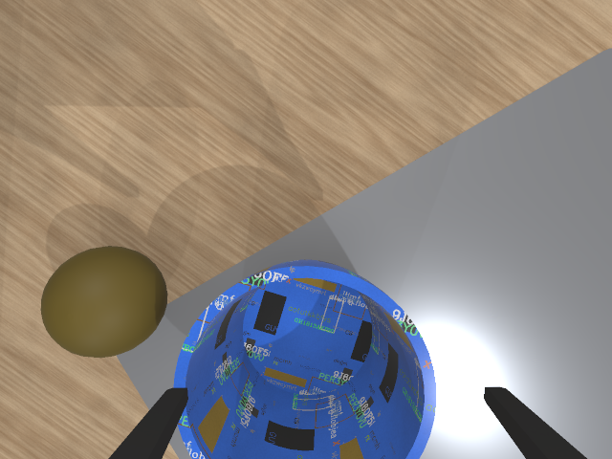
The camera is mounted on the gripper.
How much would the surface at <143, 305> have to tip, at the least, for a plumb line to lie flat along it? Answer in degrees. 27
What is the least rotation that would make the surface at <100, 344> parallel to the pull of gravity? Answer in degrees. 51
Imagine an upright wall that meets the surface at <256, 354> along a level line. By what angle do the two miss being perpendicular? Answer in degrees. 0
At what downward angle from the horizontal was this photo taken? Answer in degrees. 87
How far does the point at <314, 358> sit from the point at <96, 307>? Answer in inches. 5
